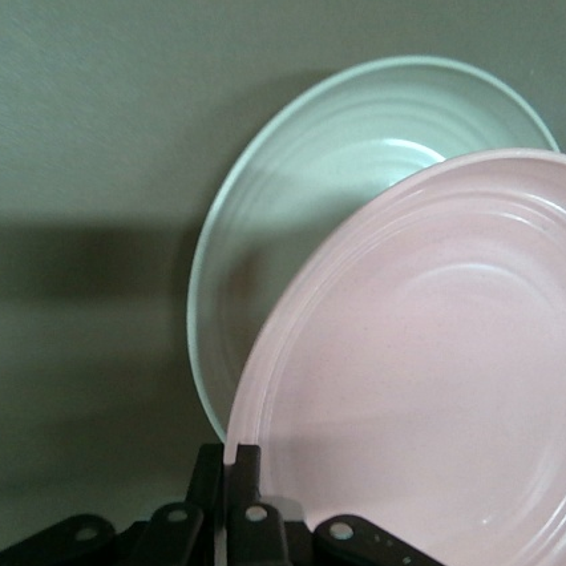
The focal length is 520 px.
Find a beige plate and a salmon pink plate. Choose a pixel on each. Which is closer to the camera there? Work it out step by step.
Beige plate: pixel (324, 181), depth: about 21.6 cm
Salmon pink plate: pixel (471, 380), depth: about 17.9 cm
Depths: 17.9 < 21.6
Closer: salmon pink plate
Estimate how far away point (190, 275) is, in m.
0.212
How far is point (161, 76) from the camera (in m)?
0.192
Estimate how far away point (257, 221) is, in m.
0.208
